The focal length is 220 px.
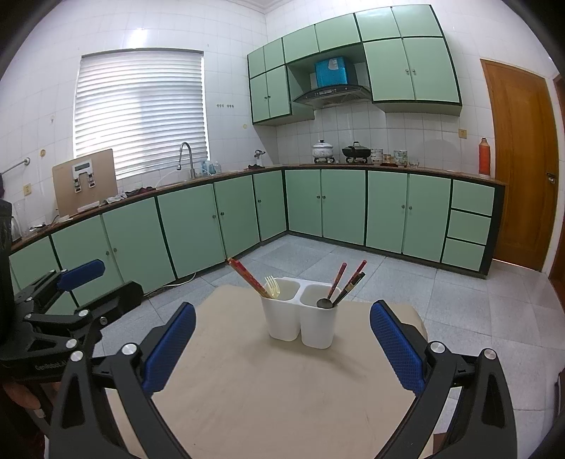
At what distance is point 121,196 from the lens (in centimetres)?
124.3

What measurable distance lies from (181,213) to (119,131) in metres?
1.08

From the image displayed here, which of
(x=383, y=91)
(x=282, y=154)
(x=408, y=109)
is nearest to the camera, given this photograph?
(x=383, y=91)

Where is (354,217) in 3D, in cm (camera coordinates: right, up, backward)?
(65.9, 21.1, -192.8)

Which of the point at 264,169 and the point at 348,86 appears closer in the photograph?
the point at 348,86

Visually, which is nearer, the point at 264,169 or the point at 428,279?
the point at 428,279

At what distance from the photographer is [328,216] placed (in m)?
2.12

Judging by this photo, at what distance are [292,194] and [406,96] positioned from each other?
155.1 centimetres

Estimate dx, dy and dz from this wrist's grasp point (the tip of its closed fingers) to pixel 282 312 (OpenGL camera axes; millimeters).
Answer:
(-1, -101, -272)

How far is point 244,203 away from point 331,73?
1645 mm

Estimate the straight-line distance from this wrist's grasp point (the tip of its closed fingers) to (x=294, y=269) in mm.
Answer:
1662

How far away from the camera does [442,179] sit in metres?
1.25

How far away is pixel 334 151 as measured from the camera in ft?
7.82

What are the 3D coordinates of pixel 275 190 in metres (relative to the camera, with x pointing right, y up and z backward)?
(-0.080, 0.530, -2.278)

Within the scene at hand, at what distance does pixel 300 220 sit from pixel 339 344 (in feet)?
6.64

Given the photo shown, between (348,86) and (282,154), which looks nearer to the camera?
(348,86)

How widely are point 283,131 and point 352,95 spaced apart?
1.26 meters

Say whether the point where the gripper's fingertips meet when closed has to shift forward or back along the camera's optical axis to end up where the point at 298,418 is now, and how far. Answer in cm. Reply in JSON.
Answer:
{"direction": "forward", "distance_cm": 13.4}

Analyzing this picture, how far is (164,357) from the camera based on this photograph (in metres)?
0.08

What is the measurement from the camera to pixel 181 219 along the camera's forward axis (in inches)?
60.67

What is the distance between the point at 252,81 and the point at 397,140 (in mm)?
1896

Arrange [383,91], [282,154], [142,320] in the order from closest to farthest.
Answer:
[142,320], [383,91], [282,154]

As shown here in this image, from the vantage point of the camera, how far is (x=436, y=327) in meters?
0.94

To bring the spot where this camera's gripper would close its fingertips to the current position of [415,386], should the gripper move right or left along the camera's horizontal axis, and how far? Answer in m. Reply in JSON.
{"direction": "right", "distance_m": 0.053}

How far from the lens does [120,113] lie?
4.335 ft

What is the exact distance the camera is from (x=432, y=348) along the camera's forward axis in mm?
67

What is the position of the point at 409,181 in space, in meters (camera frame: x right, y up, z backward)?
(0.996, 0.464, -1.458)
